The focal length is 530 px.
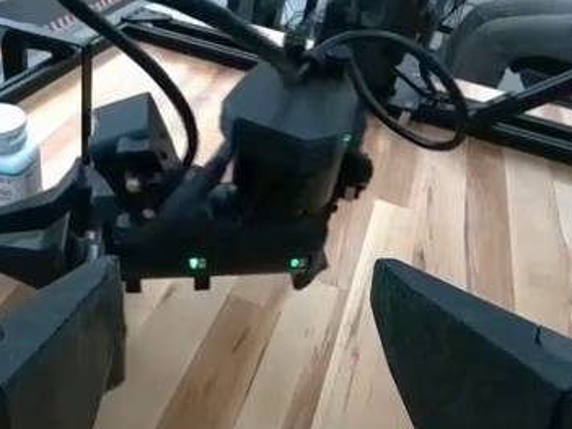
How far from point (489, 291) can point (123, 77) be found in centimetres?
49.4

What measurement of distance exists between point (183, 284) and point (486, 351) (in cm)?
36.4

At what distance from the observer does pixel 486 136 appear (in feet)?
2.362

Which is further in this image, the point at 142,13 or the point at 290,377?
the point at 142,13

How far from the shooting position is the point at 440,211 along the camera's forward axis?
0.575 metres

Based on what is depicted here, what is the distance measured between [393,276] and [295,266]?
188 millimetres

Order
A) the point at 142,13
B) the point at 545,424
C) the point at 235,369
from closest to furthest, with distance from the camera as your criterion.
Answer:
the point at 545,424
the point at 235,369
the point at 142,13

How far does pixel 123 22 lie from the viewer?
2.504 feet

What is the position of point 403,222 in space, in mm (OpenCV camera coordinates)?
(113, 7, 546)

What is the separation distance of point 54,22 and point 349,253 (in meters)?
2.702

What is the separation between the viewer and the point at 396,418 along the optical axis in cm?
37.5

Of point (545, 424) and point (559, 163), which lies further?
point (559, 163)

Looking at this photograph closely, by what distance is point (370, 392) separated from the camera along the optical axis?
15.18 inches

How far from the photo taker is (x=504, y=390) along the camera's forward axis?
0.073 meters

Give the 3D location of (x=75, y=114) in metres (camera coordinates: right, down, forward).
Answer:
(-0.241, -0.114, 0.575)

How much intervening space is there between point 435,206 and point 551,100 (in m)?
0.223

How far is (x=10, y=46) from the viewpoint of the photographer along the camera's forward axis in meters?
0.633

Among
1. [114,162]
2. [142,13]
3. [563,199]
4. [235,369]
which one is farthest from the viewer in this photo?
[142,13]

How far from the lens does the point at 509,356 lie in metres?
0.073

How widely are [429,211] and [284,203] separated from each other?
1.135ft

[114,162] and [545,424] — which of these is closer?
[545,424]

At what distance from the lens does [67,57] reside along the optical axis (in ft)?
2.090

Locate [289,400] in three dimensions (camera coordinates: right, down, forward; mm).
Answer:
(1, 125, 365)
